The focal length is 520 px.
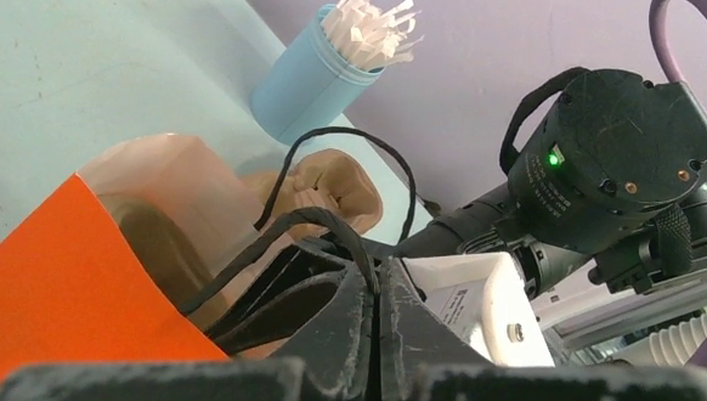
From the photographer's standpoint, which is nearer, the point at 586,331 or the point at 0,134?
the point at 0,134

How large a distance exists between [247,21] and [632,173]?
696 millimetres

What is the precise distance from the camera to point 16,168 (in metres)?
0.467

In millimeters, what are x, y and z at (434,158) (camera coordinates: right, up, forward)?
(135, 69, 856)

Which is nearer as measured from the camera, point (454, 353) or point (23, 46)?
point (454, 353)

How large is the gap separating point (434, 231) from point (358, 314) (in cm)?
14.0

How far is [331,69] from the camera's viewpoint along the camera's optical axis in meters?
0.599

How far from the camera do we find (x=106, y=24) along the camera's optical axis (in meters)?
0.608

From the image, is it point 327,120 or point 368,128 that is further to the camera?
point 368,128

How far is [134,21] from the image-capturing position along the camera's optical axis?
0.637 metres

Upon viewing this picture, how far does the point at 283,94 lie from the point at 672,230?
0.498 meters

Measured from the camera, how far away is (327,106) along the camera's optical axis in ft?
2.123

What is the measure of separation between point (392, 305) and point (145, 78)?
1.897 feet

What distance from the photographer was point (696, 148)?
0.180 m

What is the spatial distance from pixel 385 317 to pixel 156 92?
57.1 centimetres

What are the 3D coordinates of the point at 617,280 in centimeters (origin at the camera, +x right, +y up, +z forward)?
(13.7, -4.1, 26.0)

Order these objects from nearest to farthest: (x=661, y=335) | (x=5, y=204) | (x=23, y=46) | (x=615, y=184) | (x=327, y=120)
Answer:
1. (x=615, y=184)
2. (x=5, y=204)
3. (x=23, y=46)
4. (x=327, y=120)
5. (x=661, y=335)

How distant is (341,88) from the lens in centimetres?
61.9

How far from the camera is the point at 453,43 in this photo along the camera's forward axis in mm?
753

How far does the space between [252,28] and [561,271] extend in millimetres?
650

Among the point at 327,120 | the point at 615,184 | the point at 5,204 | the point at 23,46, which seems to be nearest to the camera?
the point at 615,184

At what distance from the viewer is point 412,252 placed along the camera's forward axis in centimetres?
22.6

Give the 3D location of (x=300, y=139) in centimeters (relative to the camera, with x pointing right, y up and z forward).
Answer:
(-6.8, 8.1, 69.3)
